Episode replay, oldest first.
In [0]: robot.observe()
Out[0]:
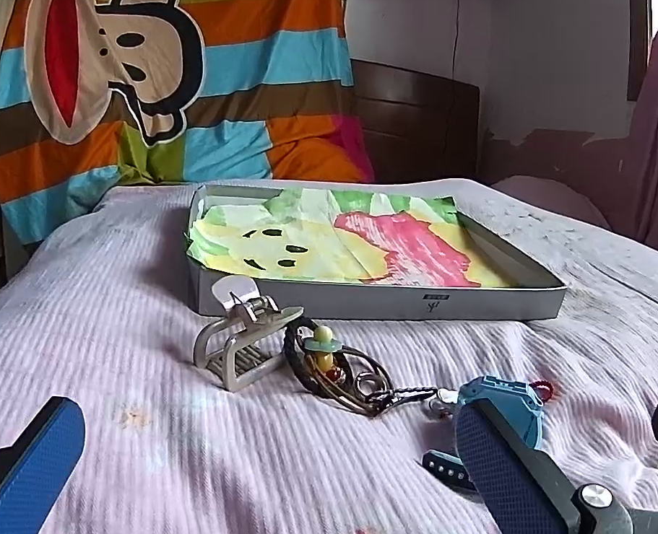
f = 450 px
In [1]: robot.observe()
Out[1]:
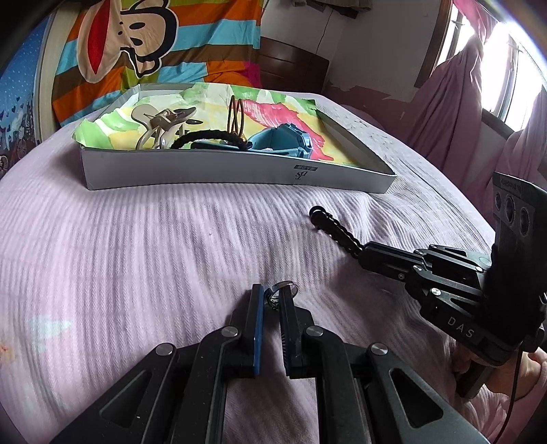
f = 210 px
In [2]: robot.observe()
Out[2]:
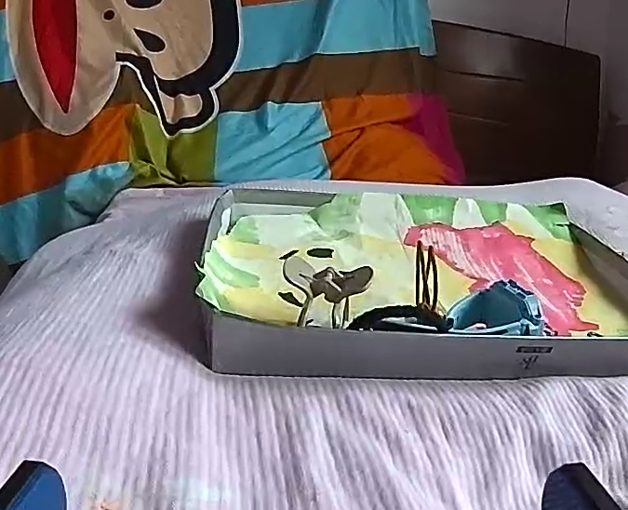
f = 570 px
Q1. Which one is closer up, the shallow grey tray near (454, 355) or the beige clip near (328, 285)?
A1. the shallow grey tray

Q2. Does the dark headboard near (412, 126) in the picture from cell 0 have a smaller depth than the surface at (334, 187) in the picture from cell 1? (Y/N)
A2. N

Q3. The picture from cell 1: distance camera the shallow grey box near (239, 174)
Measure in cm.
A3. 15.6 centimetres

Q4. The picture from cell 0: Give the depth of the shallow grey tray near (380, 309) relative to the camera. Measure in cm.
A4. 33.7 centimetres

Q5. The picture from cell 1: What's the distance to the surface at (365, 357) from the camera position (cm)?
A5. 6.6 centimetres

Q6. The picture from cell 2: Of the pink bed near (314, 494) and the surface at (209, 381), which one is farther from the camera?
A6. the surface at (209, 381)

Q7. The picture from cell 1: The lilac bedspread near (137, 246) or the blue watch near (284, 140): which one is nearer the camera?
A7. the lilac bedspread

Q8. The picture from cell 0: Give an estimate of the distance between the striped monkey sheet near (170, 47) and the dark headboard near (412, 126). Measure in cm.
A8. 103.7 centimetres

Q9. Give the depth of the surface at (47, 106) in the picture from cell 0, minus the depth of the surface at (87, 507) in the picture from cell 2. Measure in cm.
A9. 93.5 centimetres

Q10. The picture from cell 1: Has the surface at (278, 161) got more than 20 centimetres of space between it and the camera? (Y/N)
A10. N

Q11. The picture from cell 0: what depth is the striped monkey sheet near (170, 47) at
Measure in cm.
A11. 138.8 centimetres

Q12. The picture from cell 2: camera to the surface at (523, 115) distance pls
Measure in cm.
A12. 176.6 centimetres

